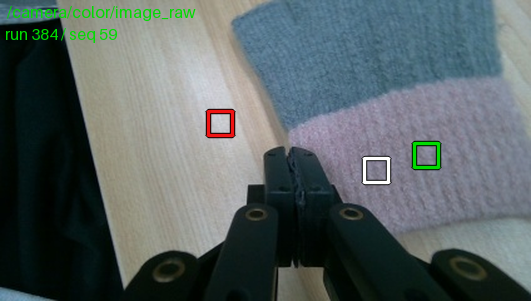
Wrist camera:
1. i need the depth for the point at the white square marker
About 9.3 centimeters
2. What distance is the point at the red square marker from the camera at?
About 13.3 centimeters
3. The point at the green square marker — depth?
About 10.1 centimeters
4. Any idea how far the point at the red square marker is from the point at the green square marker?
About 9.0 centimeters
